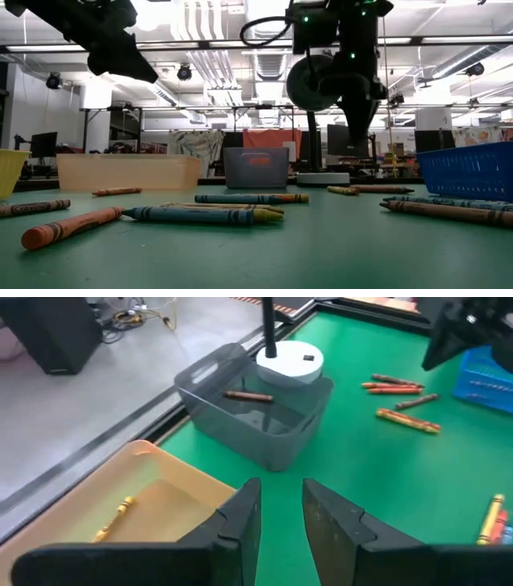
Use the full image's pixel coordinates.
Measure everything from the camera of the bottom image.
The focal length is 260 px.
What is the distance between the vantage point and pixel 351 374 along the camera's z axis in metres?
0.50

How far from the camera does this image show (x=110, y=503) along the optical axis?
317mm

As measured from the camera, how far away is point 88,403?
71.64 inches

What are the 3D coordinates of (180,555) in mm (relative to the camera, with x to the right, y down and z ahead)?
(-11, 15, 35)

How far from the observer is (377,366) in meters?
0.51

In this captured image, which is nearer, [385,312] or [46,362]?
[385,312]

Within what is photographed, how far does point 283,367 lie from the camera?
0.47 m

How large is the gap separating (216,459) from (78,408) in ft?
6.10

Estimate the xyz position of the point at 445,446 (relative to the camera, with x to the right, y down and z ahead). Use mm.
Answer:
(271, 4, 373)

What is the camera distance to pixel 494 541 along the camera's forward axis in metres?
0.28

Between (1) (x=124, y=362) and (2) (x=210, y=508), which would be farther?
(1) (x=124, y=362)

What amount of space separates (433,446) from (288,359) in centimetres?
27.7

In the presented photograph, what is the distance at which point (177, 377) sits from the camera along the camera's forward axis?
1.219 ft

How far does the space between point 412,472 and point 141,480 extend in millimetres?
362

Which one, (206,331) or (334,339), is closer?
(334,339)

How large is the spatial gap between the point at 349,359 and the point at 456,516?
34.4cm

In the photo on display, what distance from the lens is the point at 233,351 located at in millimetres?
420
